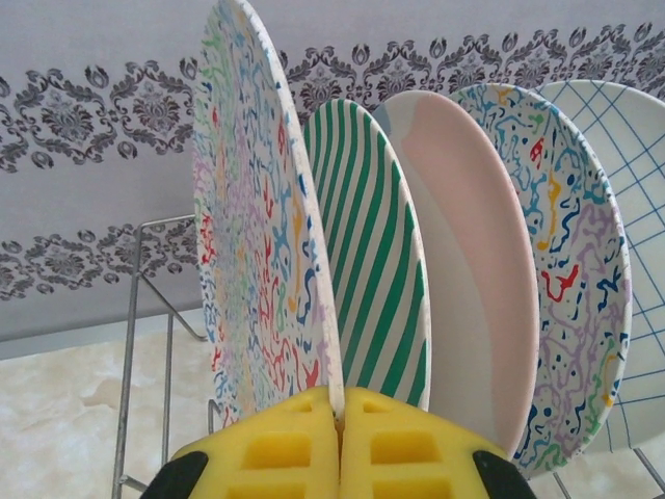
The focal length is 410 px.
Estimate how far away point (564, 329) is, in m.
0.204
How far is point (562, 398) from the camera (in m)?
0.204
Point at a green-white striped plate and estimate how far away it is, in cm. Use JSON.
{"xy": [370, 222], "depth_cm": 19.1}
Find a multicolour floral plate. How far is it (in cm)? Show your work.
Location: (559, 181)
Edges: (525, 90), (586, 445)
Span in pixels = sqrt((586 - 525)**2 + (445 - 90)**2) = 360 px
Actual span ~ 17.6 cm
Depth = focal length * actual span / span in pixels = 410 * 17.6 / 360 = 20.0 cm
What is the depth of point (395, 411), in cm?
7.8
